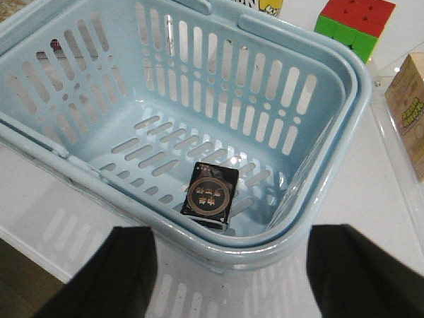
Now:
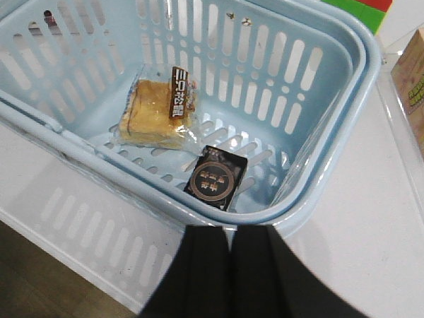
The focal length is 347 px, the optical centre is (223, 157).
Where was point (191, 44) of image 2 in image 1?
[192, 69]
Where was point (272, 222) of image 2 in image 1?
[269, 245]
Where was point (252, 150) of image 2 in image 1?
[251, 170]
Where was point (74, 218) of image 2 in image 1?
[76, 238]
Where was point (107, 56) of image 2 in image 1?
[110, 80]
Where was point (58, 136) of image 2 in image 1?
[64, 161]
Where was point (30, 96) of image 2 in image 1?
[36, 120]
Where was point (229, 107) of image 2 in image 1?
[228, 128]
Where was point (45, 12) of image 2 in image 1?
[52, 40]
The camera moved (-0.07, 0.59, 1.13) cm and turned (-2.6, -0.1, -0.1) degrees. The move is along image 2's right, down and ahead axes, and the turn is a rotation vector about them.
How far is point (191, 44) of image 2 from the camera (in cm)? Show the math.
Same point in image 1: (192, 69)
Lens distortion: small
Corrected for the turn = (192, 69) rotated by (2.6, 0.1, 0.1) degrees = (192, 52)
Disparity in y = 52 - 44 = 8 px, too small to triangulate
Estimated depth ≈ 40.6 cm
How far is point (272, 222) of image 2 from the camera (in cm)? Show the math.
Same point in image 1: (269, 245)
Lens distortion: small
Corrected for the turn = (269, 245) rotated by (2.6, 0.1, 0.1) degrees = (269, 229)
Disparity in y = 229 - 222 = 7 px, too small to triangulate
Estimated depth ≈ 20.5 cm
